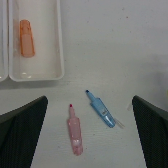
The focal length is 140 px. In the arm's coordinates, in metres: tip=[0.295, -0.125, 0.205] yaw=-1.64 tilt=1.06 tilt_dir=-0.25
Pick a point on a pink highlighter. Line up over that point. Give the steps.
Pink highlighter: at (74, 133)
Where the gripper would land: (65, 107)
Offset right in the picture ≈ 0.023 m
Offset up in the picture ≈ -0.058 m
Picture right, in the arm's axes = (cos(yaw), sin(yaw)) = (cos(-1.64), sin(-1.64)) = (-0.069, -0.998)
Picture up, in the arm's axes = (-sin(yaw), cos(yaw)) = (0.998, -0.069)
Move = offset right · picture right + offset up · picture up = 0.023 · (-0.069, -0.998) + (-0.058) · (0.998, -0.069) = (-0.059, -0.019) m
Target = tip + move = (0.295, -0.125) + (-0.059, -0.019) = (0.236, -0.144) m
Length of the move = √((-0.059)² + (-0.019)²) = 0.062 m
Lined up already (within 0.02 m)? 0.062 ≥ 0.02, so no
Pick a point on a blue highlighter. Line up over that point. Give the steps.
Blue highlighter: at (101, 109)
Where the gripper would land: (65, 107)
Offset right in the picture ≈ 0.086 m
Offset up in the picture ≈ -0.003 m
Picture right, in the arm's axes = (cos(yaw), sin(yaw)) = (cos(-1.64), sin(-1.64)) = (-0.069, -0.998)
Picture up, in the arm's axes = (-sin(yaw), cos(yaw)) = (0.998, -0.069)
Move = offset right · picture right + offset up · picture up = 0.086 · (-0.069, -0.998) + (-0.003) · (0.998, -0.069) = (-0.009, -0.086) m
Target = tip + move = (0.295, -0.125) + (-0.009, -0.086) = (0.286, -0.211) m
Length of the move = √((-0.009)² + (-0.086)²) = 0.086 m
Lined up already (within 0.02 m)? 0.086 ≥ 0.02, so no
